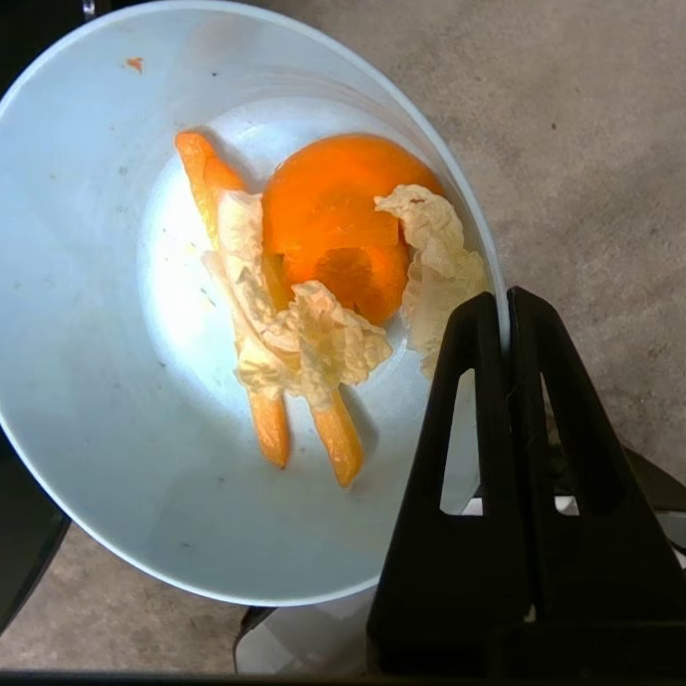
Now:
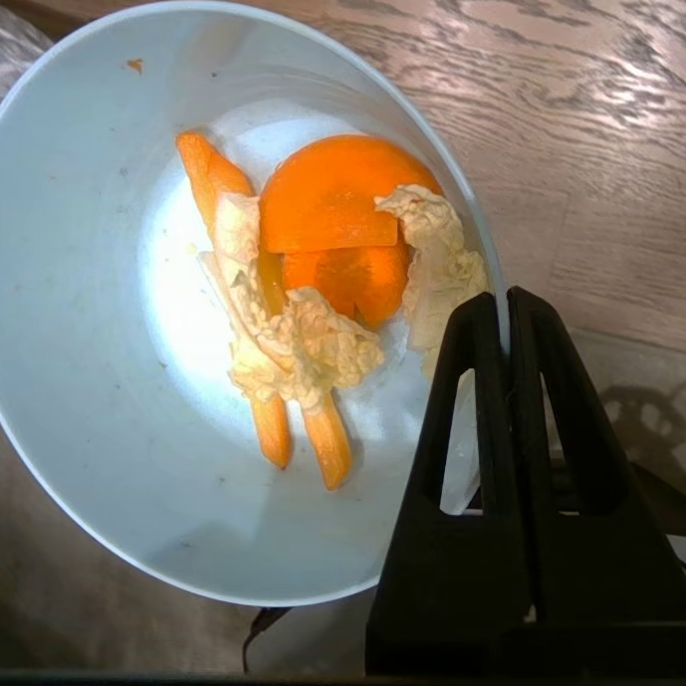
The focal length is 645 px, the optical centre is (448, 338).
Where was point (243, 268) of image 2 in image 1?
moved
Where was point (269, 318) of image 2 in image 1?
moved
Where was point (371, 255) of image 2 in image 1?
moved
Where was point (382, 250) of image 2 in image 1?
moved
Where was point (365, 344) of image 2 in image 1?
moved
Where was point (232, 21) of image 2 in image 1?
moved
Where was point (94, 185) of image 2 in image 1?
moved
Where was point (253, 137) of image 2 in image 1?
moved
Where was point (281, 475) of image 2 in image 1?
moved
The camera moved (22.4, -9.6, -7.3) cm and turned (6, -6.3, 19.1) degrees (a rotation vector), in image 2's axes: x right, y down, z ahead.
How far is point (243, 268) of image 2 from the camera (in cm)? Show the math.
Match in image 1: it moved, so can't triangulate
Depth by eye ≈ 14.6 cm
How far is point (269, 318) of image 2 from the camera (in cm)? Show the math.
Match in image 1: it moved, so can't triangulate
Depth by eye ≈ 14.8 cm
